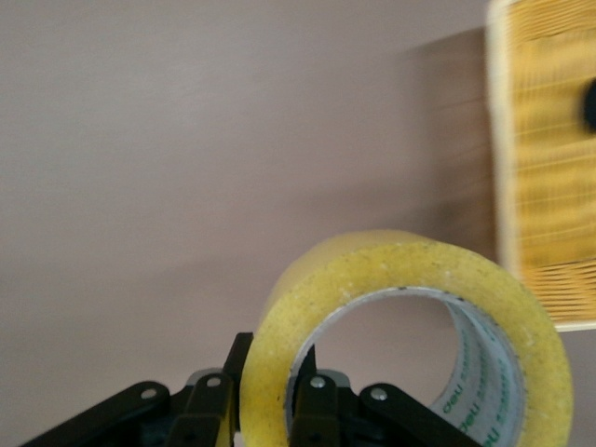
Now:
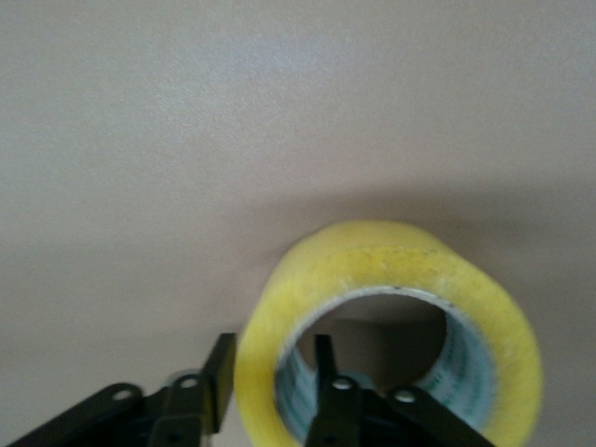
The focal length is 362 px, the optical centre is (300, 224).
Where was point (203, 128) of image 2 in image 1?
[50, 157]
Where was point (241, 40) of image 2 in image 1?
[59, 113]
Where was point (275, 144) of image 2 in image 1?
[86, 161]
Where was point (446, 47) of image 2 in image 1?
[152, 110]
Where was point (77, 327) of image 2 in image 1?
[5, 264]
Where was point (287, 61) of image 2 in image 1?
[83, 122]
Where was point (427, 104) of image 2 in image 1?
[149, 136]
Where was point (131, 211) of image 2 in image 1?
[23, 201]
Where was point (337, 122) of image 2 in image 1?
[112, 148]
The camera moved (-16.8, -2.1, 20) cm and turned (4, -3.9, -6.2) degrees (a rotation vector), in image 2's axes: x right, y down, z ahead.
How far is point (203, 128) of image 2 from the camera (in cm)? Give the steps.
Same point in image 1: (50, 157)
Lens distortion: small
Without the rotation = (50, 157) rotated by (-4, 3.9, 6.2) degrees = (94, 161)
Disparity in x = 94 - 203 = -109 px
Pixels from centre = 94 - 300 = -206 px
Depth = (focal length * move right - pixels from centre * move ahead) / disparity = (362 * (-16.8) - (-206) * 20) / (-109) = (-6081.6 - (-4120)) / (-109) = -1961.6 / (-109) = 18.0 cm
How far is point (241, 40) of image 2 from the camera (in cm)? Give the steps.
Same point in image 1: (59, 113)
Lens distortion: small
Without the rotation = (59, 113) rotated by (-4, 3.9, 6.2) degrees = (108, 121)
Disparity in x = 108 - 241 = -133 px
Pixels from centre = 108 - 300 = -192 px
Depth = (focal length * move right - pixels from centre * move ahead) / disparity = (362 * (-16.8) - (-192) * 20) / (-133) = (-6081.6 - (-3840)) / (-133) = -2241.6 / (-133) = 16.9 cm
